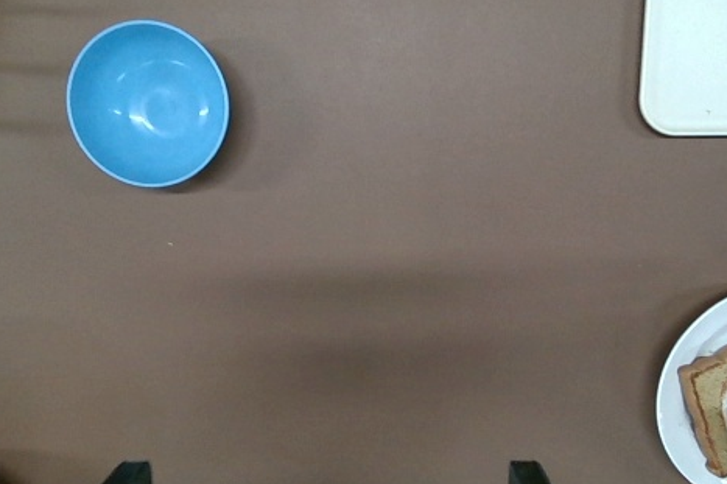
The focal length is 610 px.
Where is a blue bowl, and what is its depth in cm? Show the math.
Position in the image: (145, 87)
Edges: (147, 21), (147, 185)
Apparent span = 185 - 21 = 164 px
True span ≈ 13.6 cm
Depth = focal length · true span / apparent span = 610 · 13.6 / 164 = 50.6 cm
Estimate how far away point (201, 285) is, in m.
0.576
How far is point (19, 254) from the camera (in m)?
0.574
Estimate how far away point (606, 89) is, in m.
0.541
